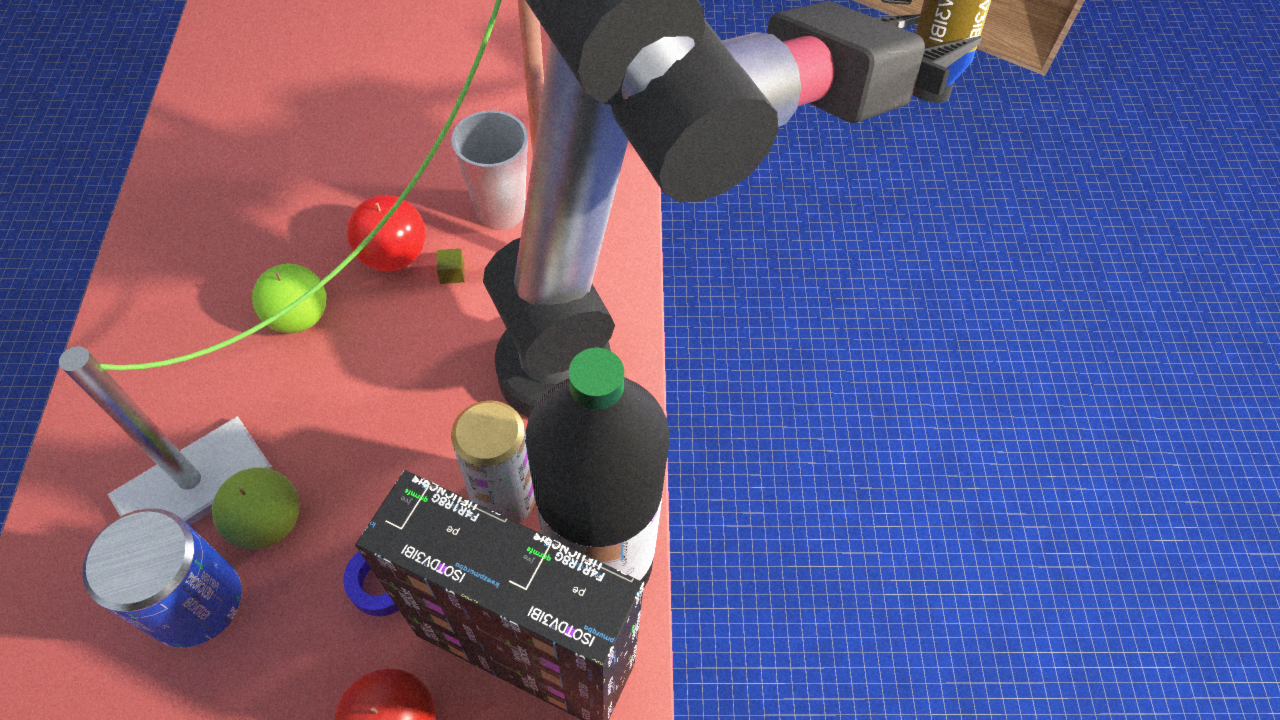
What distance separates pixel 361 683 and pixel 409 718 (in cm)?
4.4

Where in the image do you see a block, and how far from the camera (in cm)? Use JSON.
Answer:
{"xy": [450, 266], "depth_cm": 89.2}

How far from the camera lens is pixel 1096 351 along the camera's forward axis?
1760 millimetres

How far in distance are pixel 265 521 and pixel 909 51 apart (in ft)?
1.901

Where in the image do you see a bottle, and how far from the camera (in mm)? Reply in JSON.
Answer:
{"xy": [600, 463], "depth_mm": 539}

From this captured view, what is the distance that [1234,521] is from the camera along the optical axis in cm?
159.7

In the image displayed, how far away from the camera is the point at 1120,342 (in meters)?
1.772

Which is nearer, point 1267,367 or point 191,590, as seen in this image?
point 191,590

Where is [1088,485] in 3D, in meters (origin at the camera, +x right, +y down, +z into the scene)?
(0.769, 0.215, 1.622)

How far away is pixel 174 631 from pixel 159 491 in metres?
0.138

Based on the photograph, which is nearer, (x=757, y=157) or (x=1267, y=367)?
(x=757, y=157)

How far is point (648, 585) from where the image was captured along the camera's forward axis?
767mm

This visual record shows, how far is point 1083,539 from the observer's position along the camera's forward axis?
157.2cm

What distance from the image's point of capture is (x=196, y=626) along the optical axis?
700 mm

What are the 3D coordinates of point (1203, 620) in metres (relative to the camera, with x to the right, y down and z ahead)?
(0.899, 0.416, 1.509)

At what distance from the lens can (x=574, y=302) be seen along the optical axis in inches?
28.33

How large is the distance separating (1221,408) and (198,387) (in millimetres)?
1683

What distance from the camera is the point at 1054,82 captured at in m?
2.118

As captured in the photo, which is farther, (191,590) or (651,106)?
(191,590)
